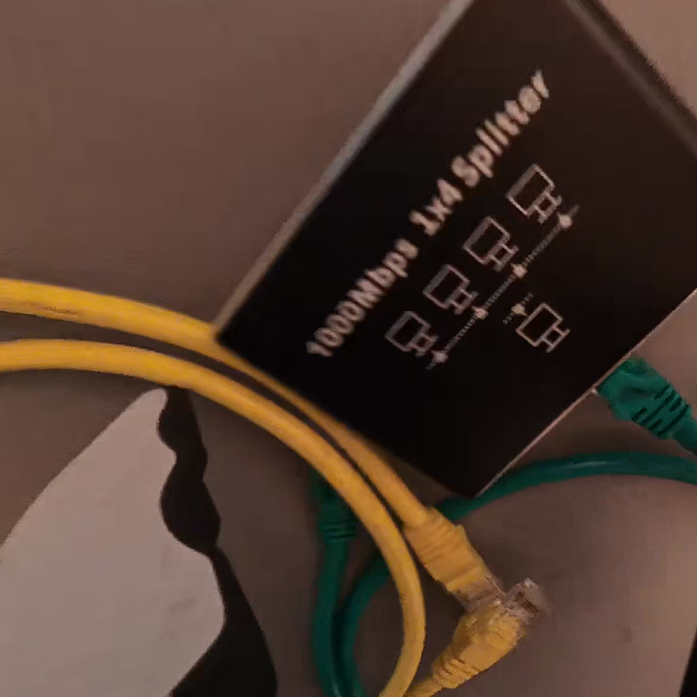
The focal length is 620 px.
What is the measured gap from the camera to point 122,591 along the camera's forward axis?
0.08 metres

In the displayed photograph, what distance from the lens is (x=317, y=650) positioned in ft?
0.59

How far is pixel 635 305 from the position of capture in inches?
4.23

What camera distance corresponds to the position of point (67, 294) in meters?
0.14

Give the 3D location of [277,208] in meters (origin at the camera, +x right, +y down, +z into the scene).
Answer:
(-0.012, -0.027, 0.138)

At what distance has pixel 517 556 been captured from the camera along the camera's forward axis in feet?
0.56

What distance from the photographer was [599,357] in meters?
0.11

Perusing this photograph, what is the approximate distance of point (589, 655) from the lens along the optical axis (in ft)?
0.60

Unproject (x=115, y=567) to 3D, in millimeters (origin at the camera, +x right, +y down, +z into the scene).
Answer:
(-28, 29, 86)

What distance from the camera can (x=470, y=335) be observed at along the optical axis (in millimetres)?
114

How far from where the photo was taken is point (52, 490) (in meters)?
0.10
